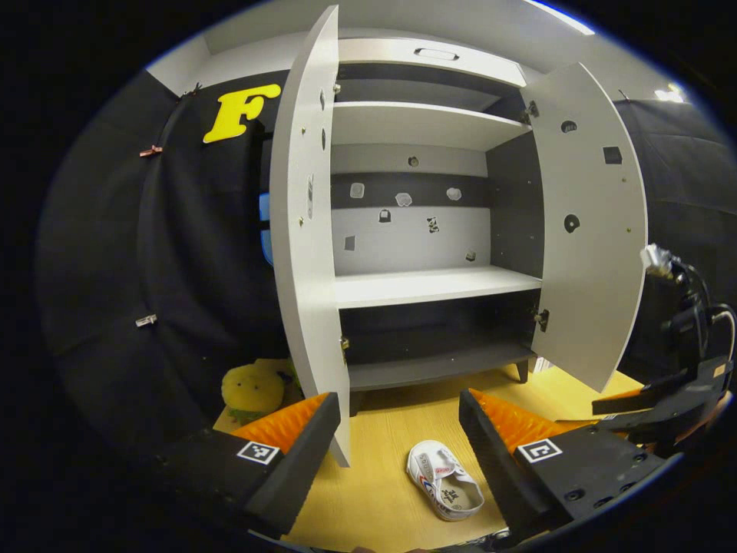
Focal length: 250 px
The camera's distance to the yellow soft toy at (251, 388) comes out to 47 centimetres.
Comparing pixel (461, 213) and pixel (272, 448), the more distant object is pixel (461, 213).
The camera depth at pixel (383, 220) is 68 centimetres.
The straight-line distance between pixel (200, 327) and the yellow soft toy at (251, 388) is 43 centimetres.
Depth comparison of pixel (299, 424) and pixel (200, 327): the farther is pixel (200, 327).
